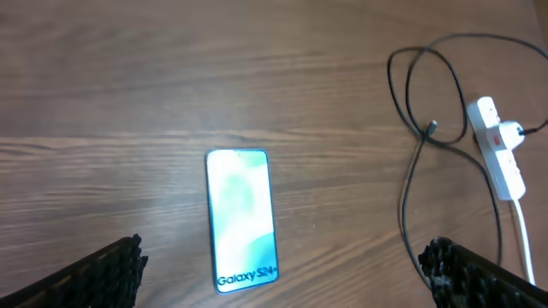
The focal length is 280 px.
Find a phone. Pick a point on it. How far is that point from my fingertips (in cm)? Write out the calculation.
Where the fingertips would meet: at (271, 253), depth ~ 9.5 cm
Phone: at (246, 269), depth ~ 31.7 cm
Forward = object depth - fingertip depth = 31.7 - 9.5 = 22.2 cm
Right of the fingertips ~ -3.1 cm
Down from the fingertips ~ 9.7 cm
Total distance = sqrt(forward**2 + right**2 + down**2) = sqrt(22.2**2 + (-3.1)**2 + 9.7**2) = 24.4 cm
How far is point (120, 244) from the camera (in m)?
0.081
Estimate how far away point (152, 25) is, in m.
0.327
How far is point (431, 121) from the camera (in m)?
0.505
